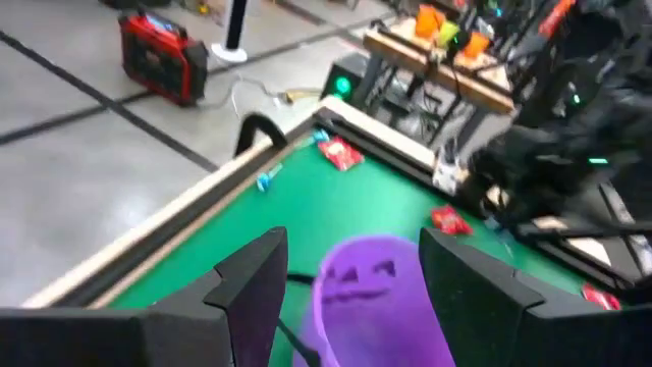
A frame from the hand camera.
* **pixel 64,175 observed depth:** 145 cm.
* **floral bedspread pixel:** No floral bedspread visible.
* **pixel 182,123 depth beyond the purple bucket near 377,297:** 161 cm.
